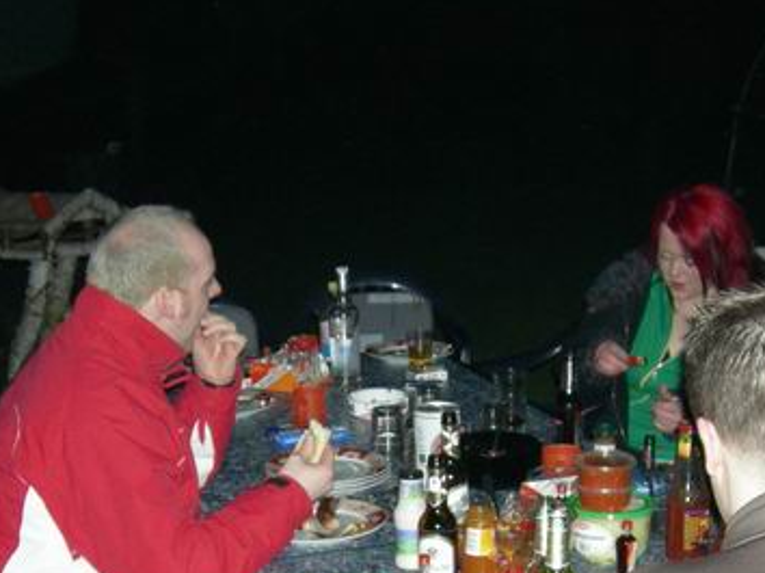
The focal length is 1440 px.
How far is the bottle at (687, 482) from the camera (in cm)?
233.2
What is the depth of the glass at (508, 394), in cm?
321.5
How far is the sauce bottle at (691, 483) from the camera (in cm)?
233.2
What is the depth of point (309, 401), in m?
3.232
